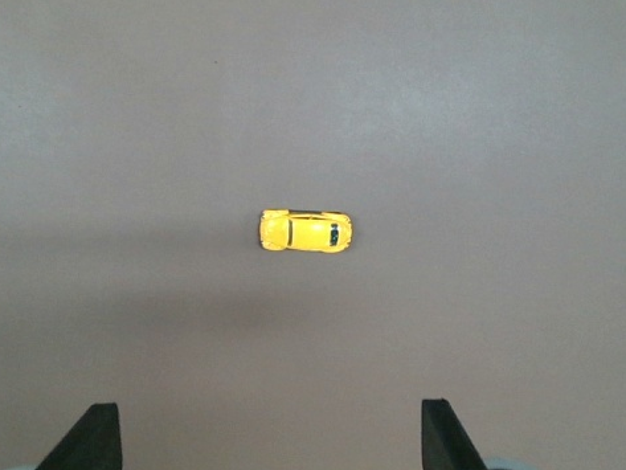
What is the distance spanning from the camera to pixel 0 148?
613mm

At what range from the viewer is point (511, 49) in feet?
1.87

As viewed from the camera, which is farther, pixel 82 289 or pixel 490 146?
pixel 82 289

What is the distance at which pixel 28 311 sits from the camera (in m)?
0.64

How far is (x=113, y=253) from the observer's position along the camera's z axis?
0.63 m

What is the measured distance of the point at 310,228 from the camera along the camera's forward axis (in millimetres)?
568

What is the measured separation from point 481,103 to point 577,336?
0.986ft

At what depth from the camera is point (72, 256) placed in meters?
0.63

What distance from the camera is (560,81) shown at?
57.3 cm

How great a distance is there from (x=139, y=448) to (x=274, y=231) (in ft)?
1.13

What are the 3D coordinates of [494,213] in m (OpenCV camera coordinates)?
(0.211, -0.025, 0.599)

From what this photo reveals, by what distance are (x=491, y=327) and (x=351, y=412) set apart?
0.20 metres

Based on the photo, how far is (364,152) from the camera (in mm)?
596

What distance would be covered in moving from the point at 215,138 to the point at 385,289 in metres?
0.27

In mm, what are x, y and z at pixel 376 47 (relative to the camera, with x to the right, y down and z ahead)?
(72, -214, 577)

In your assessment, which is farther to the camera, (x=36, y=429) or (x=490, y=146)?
(x=36, y=429)

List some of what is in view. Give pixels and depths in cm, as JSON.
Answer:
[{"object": "car", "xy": [306, 231], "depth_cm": 56.7}]

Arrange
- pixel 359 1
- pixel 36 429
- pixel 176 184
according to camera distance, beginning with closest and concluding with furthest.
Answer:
1. pixel 359 1
2. pixel 176 184
3. pixel 36 429
